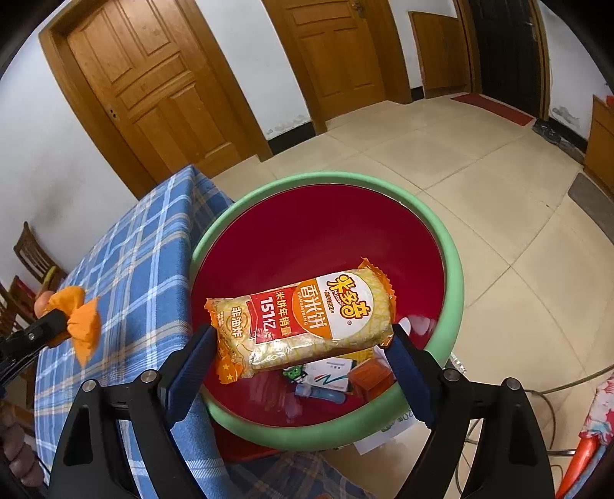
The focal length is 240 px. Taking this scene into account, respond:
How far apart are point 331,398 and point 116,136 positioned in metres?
1.859

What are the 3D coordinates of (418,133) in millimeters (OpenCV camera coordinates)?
(728, -814, 1200)

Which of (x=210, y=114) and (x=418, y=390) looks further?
(x=210, y=114)

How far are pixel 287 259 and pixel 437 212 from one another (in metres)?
0.776

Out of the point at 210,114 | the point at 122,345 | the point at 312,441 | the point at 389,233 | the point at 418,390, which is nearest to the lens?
the point at 418,390

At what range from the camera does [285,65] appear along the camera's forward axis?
110.2 cm

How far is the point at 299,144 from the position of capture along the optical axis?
1516 mm

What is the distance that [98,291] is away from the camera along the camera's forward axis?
237 millimetres

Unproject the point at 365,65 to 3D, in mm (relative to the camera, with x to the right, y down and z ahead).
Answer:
(523, -1626, 1401)

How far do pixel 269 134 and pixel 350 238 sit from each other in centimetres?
144.1

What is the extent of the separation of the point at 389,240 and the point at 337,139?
141.3 cm

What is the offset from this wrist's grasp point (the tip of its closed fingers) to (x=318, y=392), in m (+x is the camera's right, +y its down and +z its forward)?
(0.023, 0.153, 0.181)

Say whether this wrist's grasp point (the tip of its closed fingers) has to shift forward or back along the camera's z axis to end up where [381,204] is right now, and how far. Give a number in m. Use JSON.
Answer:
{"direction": "forward", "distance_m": 0.079}

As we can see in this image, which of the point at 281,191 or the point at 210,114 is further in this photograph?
the point at 210,114

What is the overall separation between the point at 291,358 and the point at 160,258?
7.31 inches

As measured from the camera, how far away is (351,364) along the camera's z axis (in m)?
0.309

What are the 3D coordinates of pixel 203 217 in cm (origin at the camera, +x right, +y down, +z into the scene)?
(-15.0, -7.0, 33.5)

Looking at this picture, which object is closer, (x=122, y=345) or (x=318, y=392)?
(x=122, y=345)

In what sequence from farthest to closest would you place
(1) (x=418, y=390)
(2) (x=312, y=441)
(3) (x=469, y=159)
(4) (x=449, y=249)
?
(3) (x=469, y=159), (4) (x=449, y=249), (2) (x=312, y=441), (1) (x=418, y=390)

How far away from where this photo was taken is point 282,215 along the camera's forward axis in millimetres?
263

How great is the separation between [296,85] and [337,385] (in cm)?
161.6

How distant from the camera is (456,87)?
1495 mm

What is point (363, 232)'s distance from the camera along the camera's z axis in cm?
25.3

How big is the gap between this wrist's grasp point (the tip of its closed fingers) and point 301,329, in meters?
0.034

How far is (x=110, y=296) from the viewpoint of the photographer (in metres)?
0.215

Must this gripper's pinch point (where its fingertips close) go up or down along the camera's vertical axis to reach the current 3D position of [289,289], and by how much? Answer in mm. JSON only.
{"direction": "up", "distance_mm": 25}

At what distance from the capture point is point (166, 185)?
34.3cm
